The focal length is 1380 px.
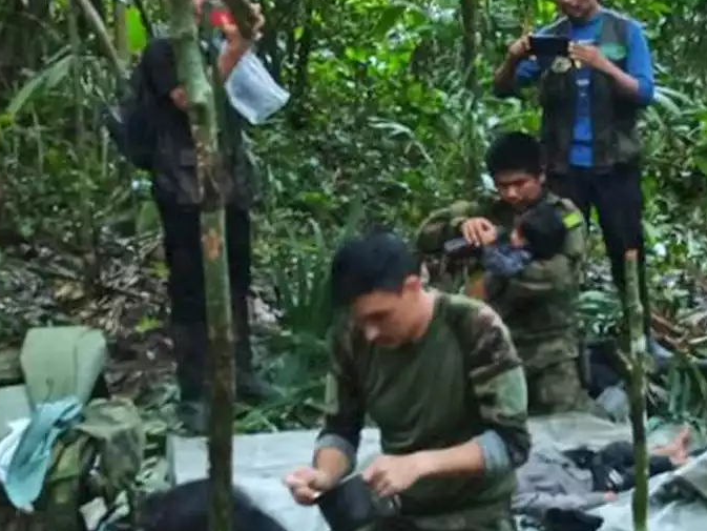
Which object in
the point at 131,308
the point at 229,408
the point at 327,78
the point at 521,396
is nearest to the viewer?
the point at 229,408

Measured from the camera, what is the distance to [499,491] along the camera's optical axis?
3.15m

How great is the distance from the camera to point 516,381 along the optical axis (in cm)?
308

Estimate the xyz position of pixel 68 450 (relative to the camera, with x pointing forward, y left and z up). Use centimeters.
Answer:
(379, 77, -50)

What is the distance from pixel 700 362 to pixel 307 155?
337cm

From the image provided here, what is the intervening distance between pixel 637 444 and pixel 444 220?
266cm

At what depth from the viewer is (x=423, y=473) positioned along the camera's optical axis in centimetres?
287

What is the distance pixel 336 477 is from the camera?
10.5 ft

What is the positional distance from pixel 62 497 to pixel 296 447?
114cm

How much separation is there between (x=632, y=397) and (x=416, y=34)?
5523 millimetres

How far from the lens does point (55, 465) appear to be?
3742mm

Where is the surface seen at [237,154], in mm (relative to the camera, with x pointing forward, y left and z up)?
(4919, 408, 394)

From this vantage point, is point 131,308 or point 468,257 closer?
point 468,257

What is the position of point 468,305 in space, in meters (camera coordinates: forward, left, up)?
(3.12, -0.26, -0.09)

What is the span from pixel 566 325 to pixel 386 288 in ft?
7.11

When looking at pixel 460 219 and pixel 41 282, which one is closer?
pixel 460 219

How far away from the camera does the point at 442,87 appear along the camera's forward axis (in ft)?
26.7

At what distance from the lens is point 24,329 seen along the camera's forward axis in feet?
18.9

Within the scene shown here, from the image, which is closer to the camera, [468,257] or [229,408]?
[229,408]

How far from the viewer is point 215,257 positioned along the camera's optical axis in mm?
2147

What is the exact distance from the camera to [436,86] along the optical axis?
27.2 feet

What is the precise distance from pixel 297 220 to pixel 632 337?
4579 millimetres

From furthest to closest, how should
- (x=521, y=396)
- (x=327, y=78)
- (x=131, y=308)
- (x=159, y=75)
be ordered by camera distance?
(x=327, y=78)
(x=131, y=308)
(x=159, y=75)
(x=521, y=396)
